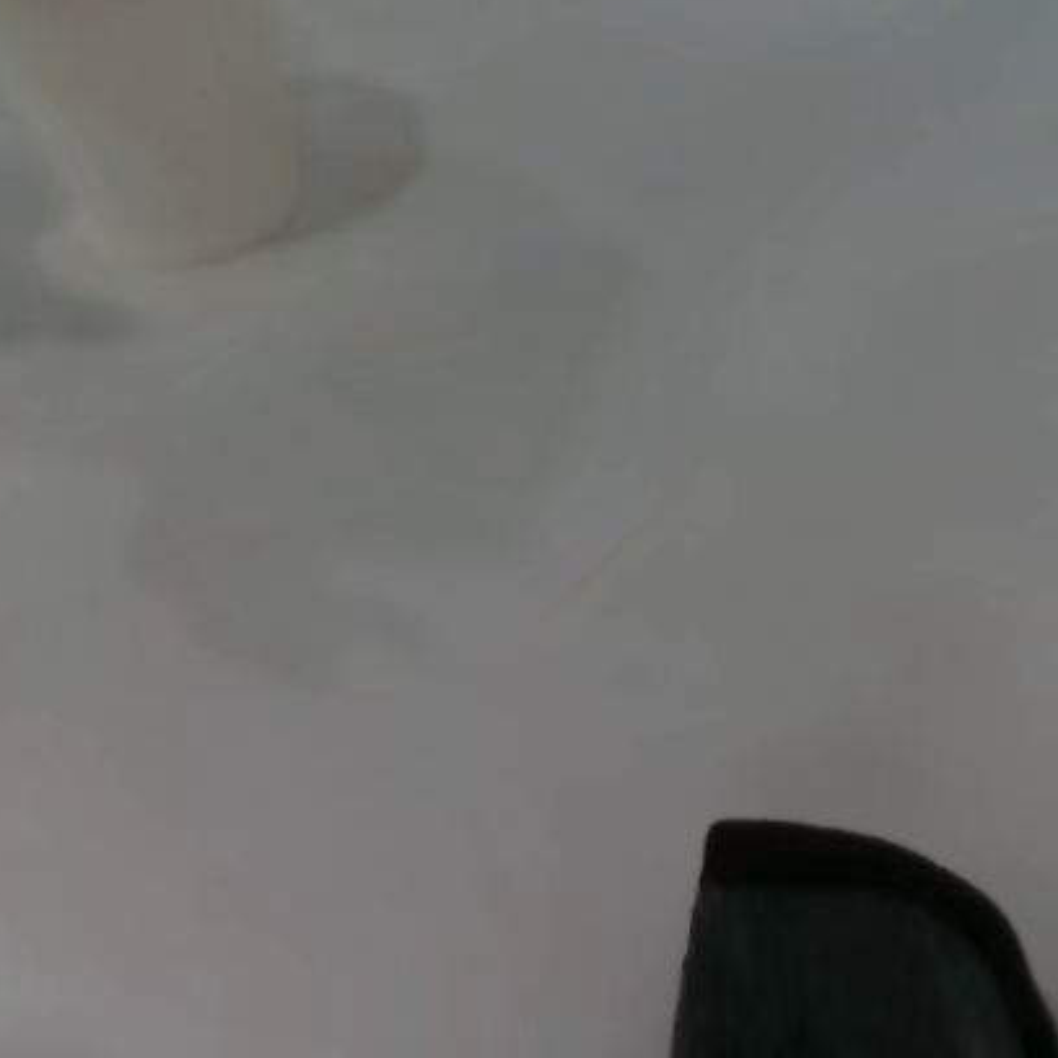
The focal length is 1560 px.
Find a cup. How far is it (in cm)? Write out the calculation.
Position in the image: (133, 32)
Endpoints: (12, 81), (276, 15)
Apparent size = sqrt((276 - 12)^2 + (81 - 15)^2) = 272 px
True size ≈ 6.1 cm
Distance from the camera = focal length * true size / apparent size = 1560 * 6.1 / 272 = 35.0 cm
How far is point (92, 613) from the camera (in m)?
0.32
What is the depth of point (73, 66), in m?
0.34
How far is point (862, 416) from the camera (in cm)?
32.6
